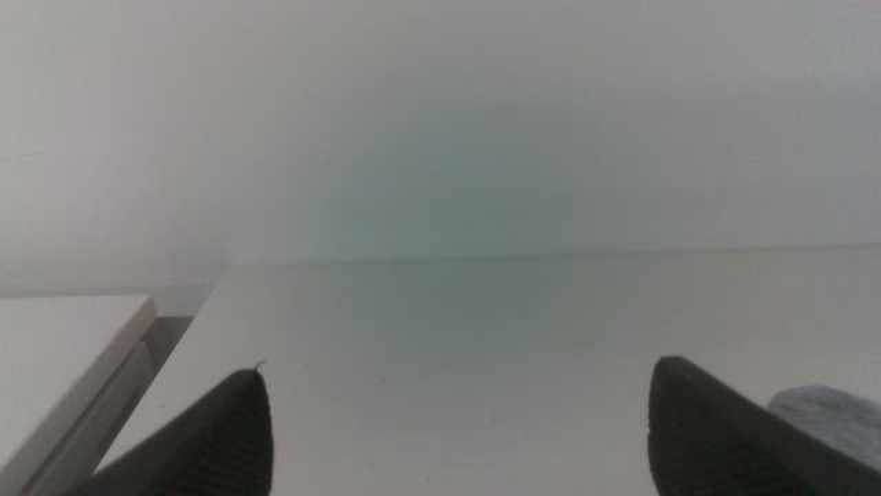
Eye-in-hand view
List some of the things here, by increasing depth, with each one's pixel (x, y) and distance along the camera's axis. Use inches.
1. gray cloth: [847, 423]; 15.3 in
2. white drawer unit: [73, 369]; 19.3 in

